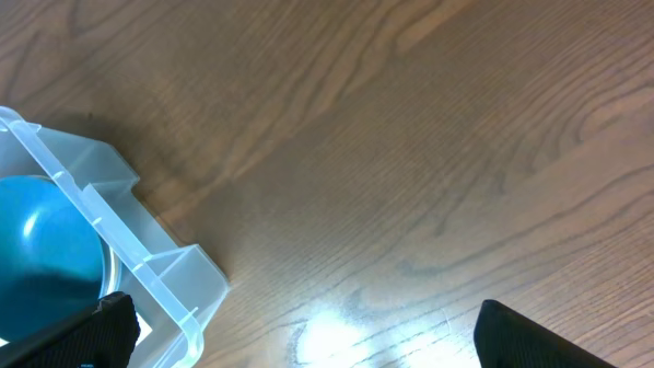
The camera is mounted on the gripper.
Depth-wise, along the approach, the blue bowl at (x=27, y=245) lies in front of the fingers by 27.0 centimetres.
For the fingertips to be even with the container at (x=171, y=278), the arm must advance 18.3 centimetres.
The lateral correction needed for the container at (x=171, y=278) is to the left.
The blue bowl is positioned to the gripper's left.
